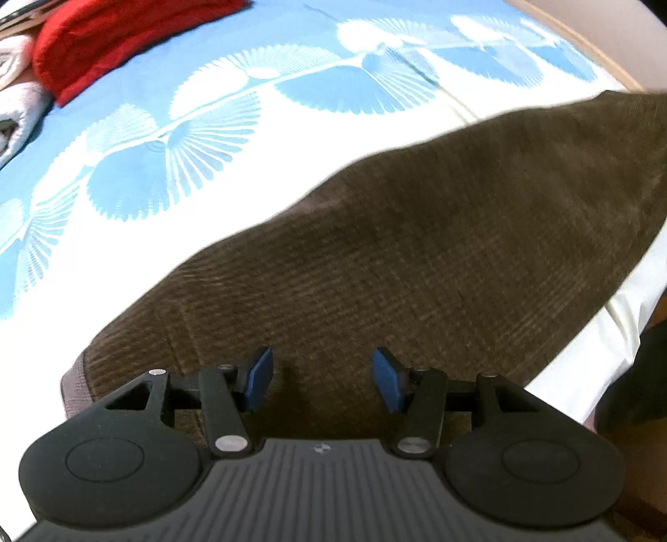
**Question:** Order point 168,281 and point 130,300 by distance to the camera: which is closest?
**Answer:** Point 168,281.

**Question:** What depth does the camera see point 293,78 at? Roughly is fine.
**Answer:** 38 centimetres.

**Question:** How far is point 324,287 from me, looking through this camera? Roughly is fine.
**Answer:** 22 centimetres.

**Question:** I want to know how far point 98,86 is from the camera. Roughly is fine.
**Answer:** 46 centimetres.

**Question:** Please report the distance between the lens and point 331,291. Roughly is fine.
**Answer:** 22 centimetres.

